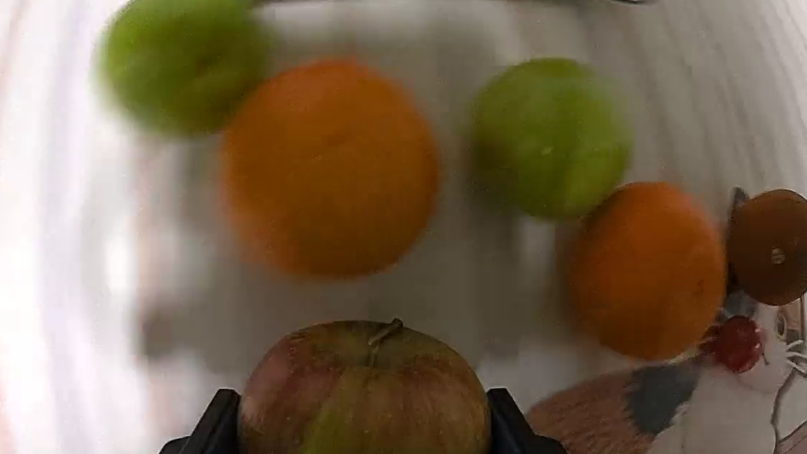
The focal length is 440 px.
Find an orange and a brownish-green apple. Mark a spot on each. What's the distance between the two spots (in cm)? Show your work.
Orange: at (330, 171), depth ≈ 10.3 cm
Brownish-green apple: at (362, 422), depth ≈ 8.0 cm
Offset in the image plane ≈ 5.3 cm
Depth offset = 10.3 - 8.0 = 2.3 cm
Straight-line distance = √(offset in the image plane² + depth offset²) = √(5.3² + 2.3²) = 5.8 cm
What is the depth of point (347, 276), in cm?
11.5
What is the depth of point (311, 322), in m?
0.145
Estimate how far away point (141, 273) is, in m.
0.143
